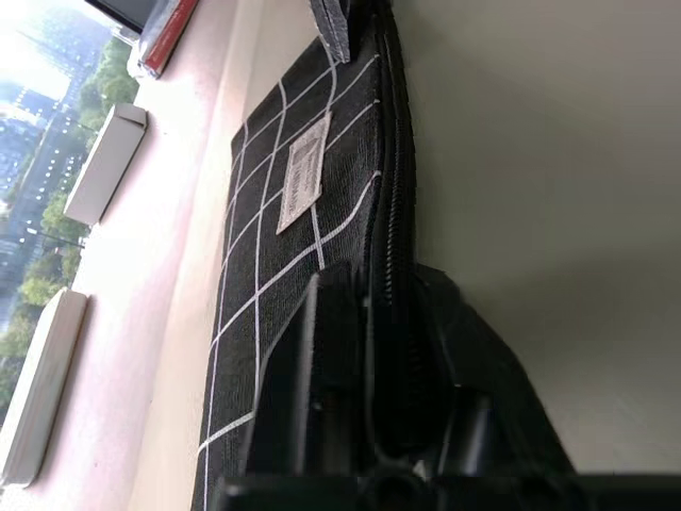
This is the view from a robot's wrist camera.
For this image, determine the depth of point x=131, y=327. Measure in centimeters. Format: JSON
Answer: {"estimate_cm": 30.1}
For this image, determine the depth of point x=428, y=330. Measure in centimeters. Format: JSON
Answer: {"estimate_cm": 7.5}
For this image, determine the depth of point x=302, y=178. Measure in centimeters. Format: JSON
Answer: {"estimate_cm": 14.7}
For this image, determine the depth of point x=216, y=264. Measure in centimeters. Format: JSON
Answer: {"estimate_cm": 21.2}
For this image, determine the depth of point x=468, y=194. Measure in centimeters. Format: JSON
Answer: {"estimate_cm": 10.5}
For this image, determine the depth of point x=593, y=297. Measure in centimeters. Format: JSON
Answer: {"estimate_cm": 7.7}
